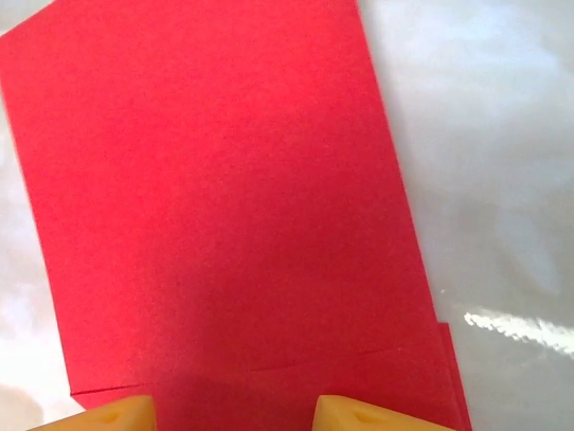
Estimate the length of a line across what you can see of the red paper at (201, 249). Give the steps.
Physical size: about 9.2 cm
Edges: (51, 285), (405, 201)
Size in pixels = sqrt((405 - 51)^2 + (285 - 201)^2) = 364 px
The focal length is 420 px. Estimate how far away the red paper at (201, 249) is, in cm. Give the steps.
Depth = focal length * physical size / size in pixels = 420 * 9.2 / 364 = 10.6 cm
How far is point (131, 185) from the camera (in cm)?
10.5
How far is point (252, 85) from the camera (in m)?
0.095
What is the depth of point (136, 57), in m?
0.104
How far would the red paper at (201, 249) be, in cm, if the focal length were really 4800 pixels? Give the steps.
Depth = focal length * physical size / size in pixels = 4800 * 9.2 / 364 = 121.3 cm
